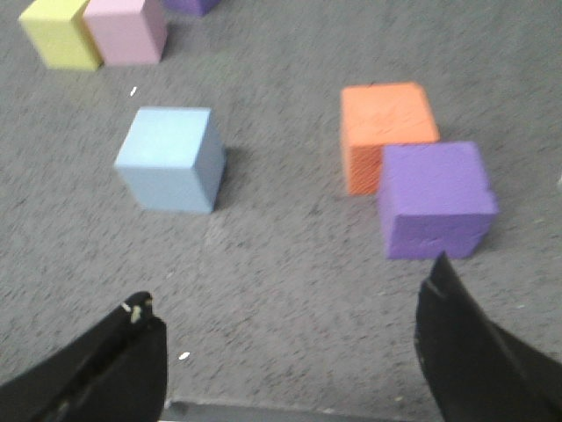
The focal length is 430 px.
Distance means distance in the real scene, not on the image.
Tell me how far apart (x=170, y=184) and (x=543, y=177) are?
28.9 centimetres

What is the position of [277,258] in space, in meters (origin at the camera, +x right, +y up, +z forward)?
(0.000, -0.043, 0.320)

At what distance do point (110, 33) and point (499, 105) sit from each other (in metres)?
0.386

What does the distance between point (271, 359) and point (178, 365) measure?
2.37 inches

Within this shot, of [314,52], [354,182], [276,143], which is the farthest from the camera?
[314,52]

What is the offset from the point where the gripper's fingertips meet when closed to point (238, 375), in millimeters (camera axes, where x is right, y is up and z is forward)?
(-28, -78, 156)

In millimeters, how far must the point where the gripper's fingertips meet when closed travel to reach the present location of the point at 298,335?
178

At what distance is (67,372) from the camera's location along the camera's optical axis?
3.01 inches

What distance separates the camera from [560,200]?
330 mm

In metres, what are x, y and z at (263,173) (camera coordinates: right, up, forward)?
(-0.012, 0.023, 0.370)

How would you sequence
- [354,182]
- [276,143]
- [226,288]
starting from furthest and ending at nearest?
[276,143] → [354,182] → [226,288]

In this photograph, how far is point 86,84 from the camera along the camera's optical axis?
1.521 feet

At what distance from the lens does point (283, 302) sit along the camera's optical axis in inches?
11.77

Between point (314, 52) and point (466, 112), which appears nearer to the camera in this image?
point (466, 112)

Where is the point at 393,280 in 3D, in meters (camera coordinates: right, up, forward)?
(0.080, -0.056, 0.302)

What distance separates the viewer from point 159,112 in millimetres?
339

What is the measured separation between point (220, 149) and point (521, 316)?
0.821 feet

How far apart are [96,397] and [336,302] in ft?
0.755

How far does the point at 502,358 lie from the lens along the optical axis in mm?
77

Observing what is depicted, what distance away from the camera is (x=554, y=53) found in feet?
1.420

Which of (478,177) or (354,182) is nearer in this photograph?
(478,177)

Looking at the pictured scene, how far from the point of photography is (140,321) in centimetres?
9.9

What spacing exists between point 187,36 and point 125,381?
47.6 cm

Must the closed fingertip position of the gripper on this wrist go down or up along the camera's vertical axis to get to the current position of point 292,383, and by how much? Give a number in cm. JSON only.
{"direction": "down", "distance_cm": 8.0}

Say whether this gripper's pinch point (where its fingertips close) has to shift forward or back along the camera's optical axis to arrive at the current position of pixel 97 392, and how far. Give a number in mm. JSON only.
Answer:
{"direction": "back", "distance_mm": 36}

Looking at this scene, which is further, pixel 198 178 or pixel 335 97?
pixel 335 97

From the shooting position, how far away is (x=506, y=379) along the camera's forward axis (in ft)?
0.239
